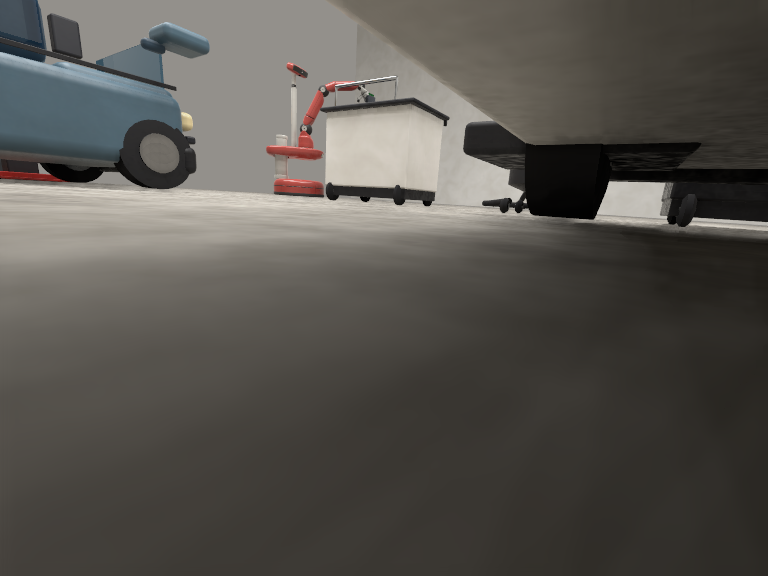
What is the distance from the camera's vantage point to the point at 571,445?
0.07m

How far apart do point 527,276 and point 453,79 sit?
402mm

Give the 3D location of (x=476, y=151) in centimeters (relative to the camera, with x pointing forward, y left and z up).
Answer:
(112.5, -29.3, 43.3)

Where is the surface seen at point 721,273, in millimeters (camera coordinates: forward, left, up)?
(314, -299, 13)

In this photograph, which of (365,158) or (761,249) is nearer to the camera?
(761,249)

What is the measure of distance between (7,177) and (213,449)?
220.51 inches

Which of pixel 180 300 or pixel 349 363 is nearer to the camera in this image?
pixel 349 363

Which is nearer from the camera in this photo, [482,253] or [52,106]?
[482,253]

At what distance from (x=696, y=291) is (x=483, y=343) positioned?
201mm

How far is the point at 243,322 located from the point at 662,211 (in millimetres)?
2647

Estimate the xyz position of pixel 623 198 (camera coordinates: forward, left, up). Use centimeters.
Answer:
(795.3, -537.2, 200.7)

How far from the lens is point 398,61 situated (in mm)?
10358

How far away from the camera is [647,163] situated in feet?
3.57

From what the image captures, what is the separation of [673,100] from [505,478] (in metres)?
0.72

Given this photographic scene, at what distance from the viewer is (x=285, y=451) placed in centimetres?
6.5

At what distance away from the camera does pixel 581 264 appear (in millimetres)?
315

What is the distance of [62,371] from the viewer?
0.285 feet

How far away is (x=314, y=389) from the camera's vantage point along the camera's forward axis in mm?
86

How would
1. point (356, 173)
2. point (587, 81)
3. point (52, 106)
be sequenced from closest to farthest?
point (587, 81) → point (52, 106) → point (356, 173)

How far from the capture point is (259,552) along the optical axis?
1.83 inches

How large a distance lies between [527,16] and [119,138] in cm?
301.3

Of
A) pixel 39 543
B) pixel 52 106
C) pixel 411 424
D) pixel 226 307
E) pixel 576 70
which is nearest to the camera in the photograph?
pixel 39 543

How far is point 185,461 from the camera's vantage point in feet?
0.20
